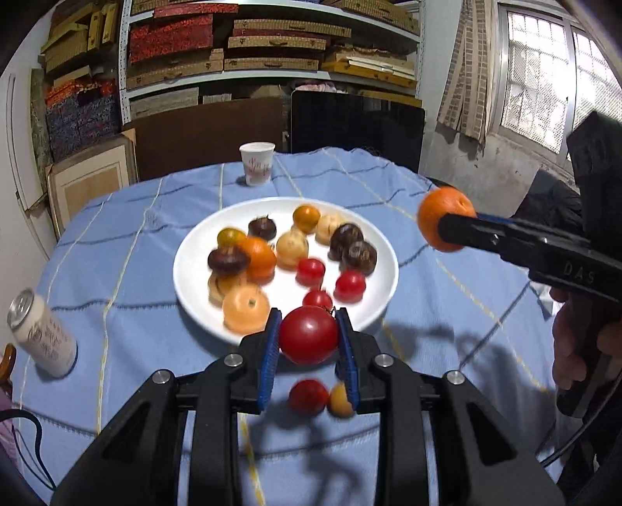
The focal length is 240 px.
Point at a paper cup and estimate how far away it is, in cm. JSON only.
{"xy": [257, 162], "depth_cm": 44.5}
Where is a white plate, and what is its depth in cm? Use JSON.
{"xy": [191, 269], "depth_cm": 24.9}
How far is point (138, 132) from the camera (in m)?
0.89
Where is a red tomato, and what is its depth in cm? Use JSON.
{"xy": [309, 336], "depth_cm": 10.4}
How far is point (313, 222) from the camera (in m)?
0.33
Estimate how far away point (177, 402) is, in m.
0.06
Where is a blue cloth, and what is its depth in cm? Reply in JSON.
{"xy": [447, 304], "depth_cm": 26.0}
